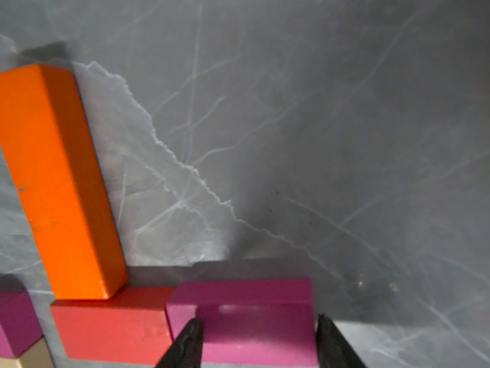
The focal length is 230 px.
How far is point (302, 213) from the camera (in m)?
0.092
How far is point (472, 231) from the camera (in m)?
0.083
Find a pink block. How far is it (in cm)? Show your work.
Pixel: (257, 316)
Opposite edges: (170, 326), (314, 322)
Span in pixels = √((314 - 170)² + (326 - 322)²) = 144 px
Physical span ≈ 5.9 cm
Depth = focal length · physical span / span in pixels = 230 · 5.9 / 144 = 9.4 cm
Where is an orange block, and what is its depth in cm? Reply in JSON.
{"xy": [31, 95], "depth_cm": 8.4}
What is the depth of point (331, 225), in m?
0.091
